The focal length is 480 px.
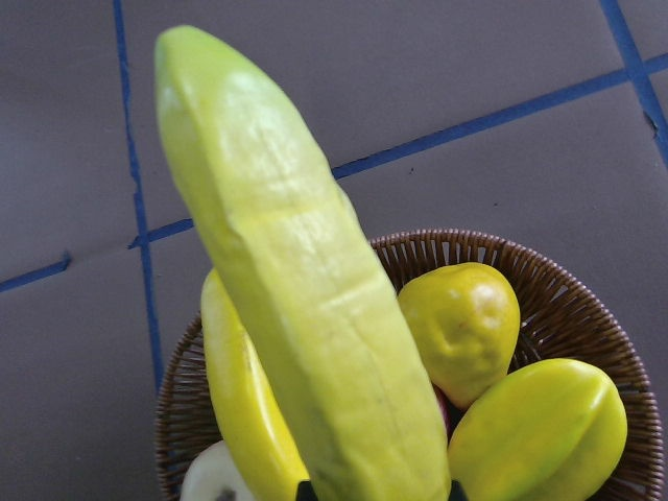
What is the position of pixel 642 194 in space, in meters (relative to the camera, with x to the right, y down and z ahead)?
(0.197, -0.035, 0.309)

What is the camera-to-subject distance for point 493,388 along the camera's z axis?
26.1 cm

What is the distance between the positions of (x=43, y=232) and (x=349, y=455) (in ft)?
1.514

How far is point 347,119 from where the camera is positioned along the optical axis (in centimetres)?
38.5

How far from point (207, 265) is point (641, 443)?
321mm

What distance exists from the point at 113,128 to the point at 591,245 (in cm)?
42.5

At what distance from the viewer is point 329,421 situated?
11.9 cm

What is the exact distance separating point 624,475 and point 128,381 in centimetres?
36.5

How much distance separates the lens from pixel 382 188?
366 millimetres

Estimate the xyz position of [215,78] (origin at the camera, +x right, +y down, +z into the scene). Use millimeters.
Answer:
(-31, -44, 125)

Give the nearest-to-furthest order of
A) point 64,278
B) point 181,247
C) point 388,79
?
point 388,79, point 181,247, point 64,278

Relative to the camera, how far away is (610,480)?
0.259 m

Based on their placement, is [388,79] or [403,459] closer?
[403,459]

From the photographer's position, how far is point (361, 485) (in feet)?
0.390

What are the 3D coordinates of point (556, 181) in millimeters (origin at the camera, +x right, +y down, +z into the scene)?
(150, -46, 327)

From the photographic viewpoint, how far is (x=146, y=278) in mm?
423

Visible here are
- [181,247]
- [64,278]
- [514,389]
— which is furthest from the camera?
[64,278]

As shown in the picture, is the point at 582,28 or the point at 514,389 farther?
the point at 582,28

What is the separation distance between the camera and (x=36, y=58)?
0.517 m

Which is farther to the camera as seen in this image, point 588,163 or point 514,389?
point 588,163

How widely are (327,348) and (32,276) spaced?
17.85 inches

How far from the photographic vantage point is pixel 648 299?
0.979ft

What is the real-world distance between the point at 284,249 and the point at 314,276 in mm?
10
